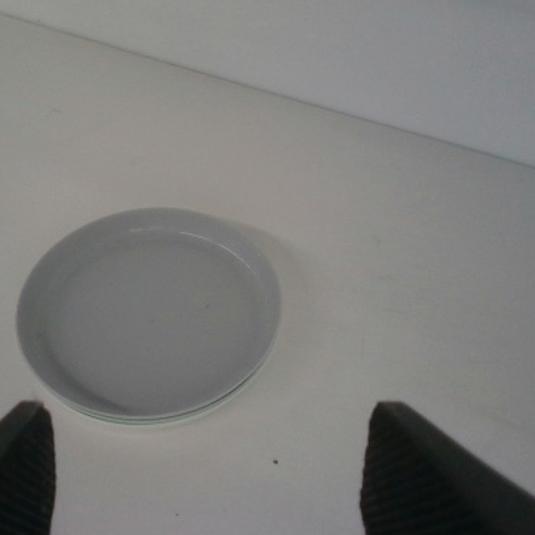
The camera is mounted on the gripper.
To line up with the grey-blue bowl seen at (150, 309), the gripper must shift left.
